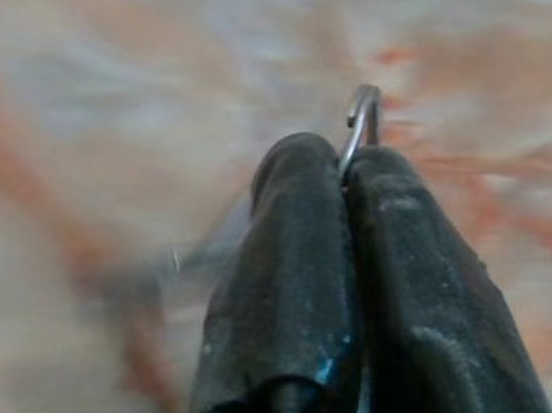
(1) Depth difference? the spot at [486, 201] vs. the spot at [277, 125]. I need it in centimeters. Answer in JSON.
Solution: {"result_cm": 10.5}
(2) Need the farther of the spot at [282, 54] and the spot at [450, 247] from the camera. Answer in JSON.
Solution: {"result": "spot at [282, 54]"}
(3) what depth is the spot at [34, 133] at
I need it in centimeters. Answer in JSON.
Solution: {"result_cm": 18.9}
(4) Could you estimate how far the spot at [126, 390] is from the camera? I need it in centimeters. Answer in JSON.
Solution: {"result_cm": 27.8}
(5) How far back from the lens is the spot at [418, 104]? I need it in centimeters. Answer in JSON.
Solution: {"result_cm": 24.4}
